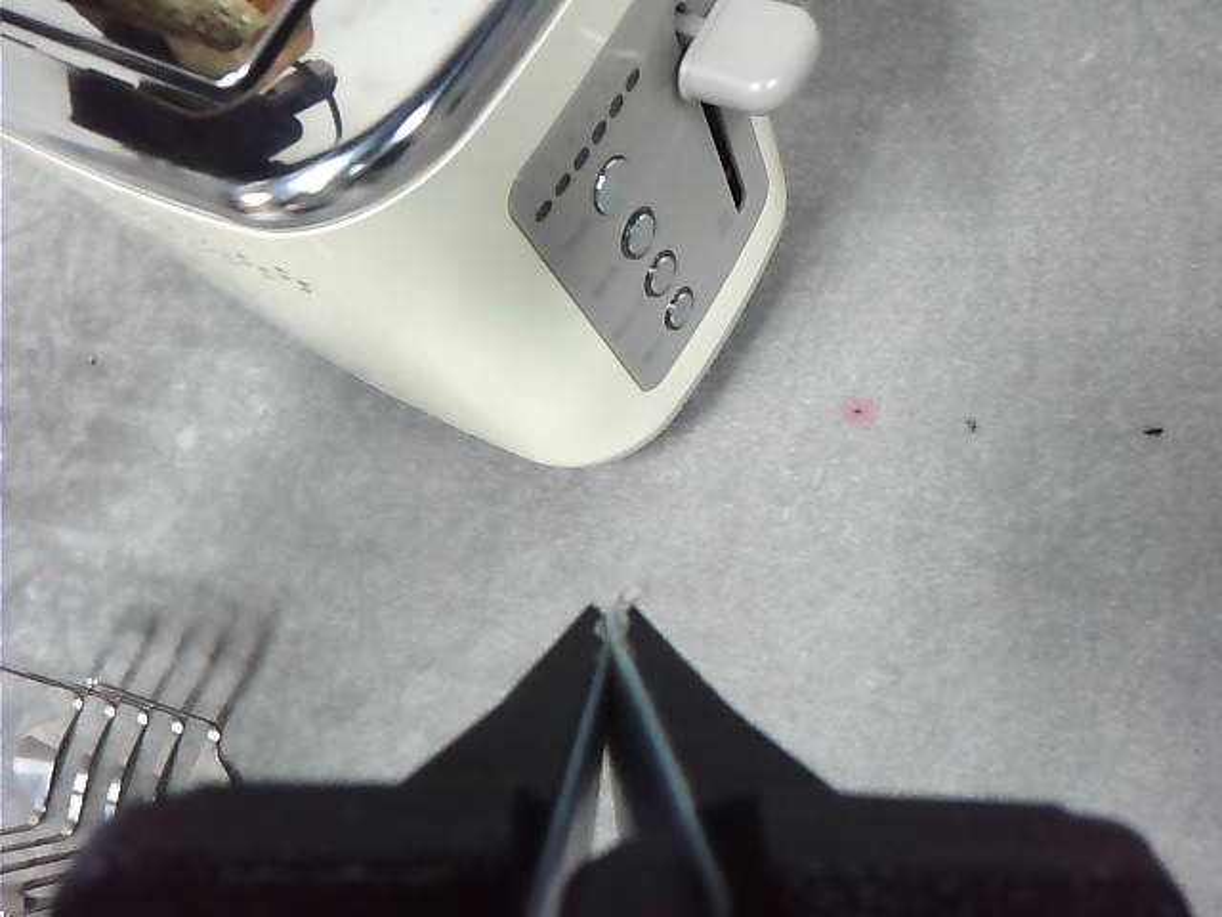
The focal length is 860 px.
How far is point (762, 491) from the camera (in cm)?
30.7
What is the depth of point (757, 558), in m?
0.30
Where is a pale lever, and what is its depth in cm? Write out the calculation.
Location: (749, 48)
Endpoints: (691, 41), (812, 68)
Size in pixels = sqrt((812 - 691)^2 + (68 - 41)^2) = 124 px
True size: about 2.9 cm
Depth = focal length * true size / size in pixels = 860 * 2.9 / 124 = 20.1 cm
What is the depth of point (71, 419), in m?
0.43
